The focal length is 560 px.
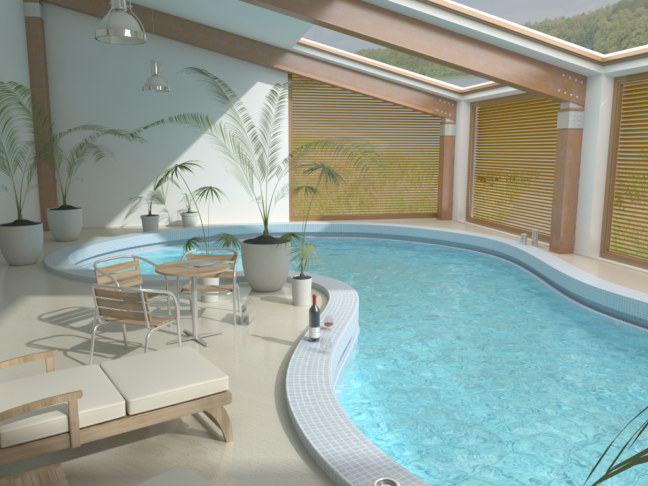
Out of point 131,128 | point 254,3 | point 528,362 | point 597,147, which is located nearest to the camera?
point 528,362

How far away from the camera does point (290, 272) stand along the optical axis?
318 inches

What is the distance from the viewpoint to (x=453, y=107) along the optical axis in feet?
47.1

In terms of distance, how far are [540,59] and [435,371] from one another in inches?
247

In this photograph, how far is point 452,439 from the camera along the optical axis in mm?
4080

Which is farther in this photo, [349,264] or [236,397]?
[349,264]

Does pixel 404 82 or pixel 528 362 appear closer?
pixel 528 362

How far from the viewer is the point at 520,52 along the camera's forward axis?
9.11 meters

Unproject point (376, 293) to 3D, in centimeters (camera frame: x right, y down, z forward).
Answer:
(78, 74, 825)

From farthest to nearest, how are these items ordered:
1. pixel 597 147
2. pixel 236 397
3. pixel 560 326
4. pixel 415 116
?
1. pixel 415 116
2. pixel 597 147
3. pixel 560 326
4. pixel 236 397

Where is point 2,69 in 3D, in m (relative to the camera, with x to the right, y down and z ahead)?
(-5.98, -3.23, 10.43)

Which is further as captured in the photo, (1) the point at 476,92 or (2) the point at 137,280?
(1) the point at 476,92

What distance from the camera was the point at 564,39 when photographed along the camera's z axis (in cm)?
1742

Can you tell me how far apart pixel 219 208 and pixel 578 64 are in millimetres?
8419

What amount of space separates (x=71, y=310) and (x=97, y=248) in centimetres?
432

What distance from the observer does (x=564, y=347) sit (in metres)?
5.98

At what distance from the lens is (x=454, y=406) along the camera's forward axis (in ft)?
15.1

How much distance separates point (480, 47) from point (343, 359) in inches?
236

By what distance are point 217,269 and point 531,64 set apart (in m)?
6.80

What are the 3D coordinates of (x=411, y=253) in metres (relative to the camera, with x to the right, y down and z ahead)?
(1.77, 0.21, 11.45)

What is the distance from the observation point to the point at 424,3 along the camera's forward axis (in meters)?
8.34

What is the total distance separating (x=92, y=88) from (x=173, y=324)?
8.90 m

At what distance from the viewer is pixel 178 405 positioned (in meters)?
3.31
